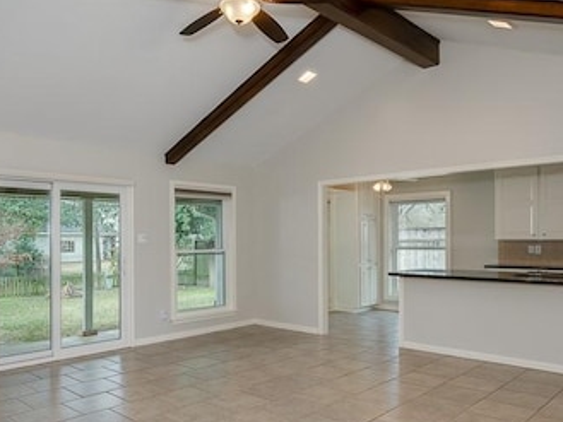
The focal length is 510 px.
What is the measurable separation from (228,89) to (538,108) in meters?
3.31

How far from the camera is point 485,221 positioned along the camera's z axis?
7.63m

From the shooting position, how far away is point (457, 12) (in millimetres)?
3898

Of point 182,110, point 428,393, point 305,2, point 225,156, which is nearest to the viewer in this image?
point 305,2

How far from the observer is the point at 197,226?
744cm

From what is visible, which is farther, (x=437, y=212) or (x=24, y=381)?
(x=437, y=212)

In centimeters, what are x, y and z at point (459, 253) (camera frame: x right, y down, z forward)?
(286, 69, 794)

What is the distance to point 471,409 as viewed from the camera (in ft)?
12.6

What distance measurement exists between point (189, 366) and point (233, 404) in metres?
1.39

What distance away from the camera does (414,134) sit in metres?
5.99

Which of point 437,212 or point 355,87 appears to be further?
point 437,212

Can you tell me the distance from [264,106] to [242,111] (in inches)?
11.3

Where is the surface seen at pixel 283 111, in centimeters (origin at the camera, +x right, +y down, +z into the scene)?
(5, -126, 667)

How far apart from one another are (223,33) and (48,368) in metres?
3.88

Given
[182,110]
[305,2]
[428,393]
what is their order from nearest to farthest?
[305,2] → [428,393] → [182,110]

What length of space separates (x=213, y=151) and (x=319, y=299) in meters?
2.53

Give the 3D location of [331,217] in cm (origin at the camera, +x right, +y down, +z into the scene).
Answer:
(92, 14, 915)

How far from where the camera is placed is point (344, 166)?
6783 millimetres

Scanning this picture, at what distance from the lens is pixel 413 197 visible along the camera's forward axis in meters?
8.96

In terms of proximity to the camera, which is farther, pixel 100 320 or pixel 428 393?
pixel 100 320

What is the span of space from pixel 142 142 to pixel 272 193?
83.1 inches

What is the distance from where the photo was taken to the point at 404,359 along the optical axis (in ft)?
18.0

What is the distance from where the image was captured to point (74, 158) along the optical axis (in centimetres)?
605
